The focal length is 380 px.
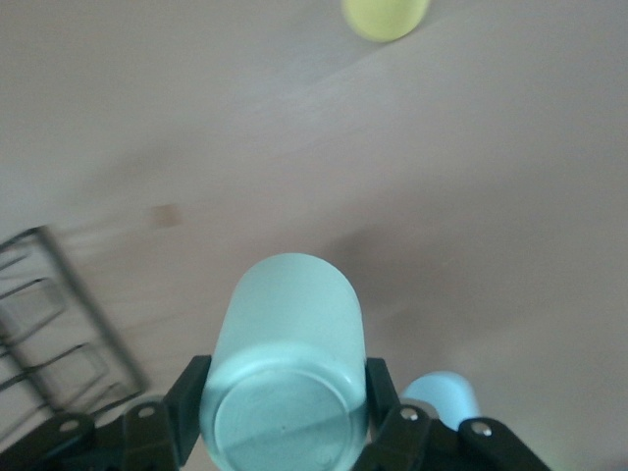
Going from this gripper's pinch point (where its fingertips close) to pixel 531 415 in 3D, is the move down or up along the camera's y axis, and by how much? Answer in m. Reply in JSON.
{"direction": "down", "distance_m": 0.141}

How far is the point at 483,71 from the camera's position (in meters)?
0.345

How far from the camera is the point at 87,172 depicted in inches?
15.68

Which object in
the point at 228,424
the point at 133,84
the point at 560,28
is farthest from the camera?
the point at 133,84

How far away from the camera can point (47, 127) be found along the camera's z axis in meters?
0.390

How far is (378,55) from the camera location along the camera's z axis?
349 mm

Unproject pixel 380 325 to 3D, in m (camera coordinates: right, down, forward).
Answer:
(0.069, 0.096, 0.412)

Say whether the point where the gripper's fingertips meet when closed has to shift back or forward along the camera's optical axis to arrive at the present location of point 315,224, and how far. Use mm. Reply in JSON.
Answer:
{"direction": "forward", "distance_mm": 228}

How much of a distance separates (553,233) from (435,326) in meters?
0.151

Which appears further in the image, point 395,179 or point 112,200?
point 112,200

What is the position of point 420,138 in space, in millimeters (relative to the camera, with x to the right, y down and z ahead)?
(100, -94, 364)

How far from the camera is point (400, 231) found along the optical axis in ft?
1.267

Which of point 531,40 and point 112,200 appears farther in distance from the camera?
point 112,200

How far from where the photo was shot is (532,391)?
415 mm

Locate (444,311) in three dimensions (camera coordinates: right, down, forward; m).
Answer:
(0.135, 0.079, 0.402)

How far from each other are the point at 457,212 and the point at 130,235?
34.6cm

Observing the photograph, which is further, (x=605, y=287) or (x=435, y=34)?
(x=605, y=287)

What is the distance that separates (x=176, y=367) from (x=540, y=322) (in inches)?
16.12

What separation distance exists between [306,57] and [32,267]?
0.382 m

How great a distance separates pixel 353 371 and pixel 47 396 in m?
0.514

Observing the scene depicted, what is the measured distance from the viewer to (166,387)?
0.454 metres

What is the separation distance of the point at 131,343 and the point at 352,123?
354 mm

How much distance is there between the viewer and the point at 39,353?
45.6cm

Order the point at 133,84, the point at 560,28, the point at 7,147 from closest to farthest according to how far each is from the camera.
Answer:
the point at 560,28 < the point at 133,84 < the point at 7,147

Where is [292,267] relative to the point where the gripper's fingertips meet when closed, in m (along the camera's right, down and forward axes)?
(0.000, -0.046, 0.014)

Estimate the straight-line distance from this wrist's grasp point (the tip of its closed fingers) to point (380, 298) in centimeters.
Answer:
25.4

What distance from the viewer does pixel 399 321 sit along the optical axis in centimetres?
40.9
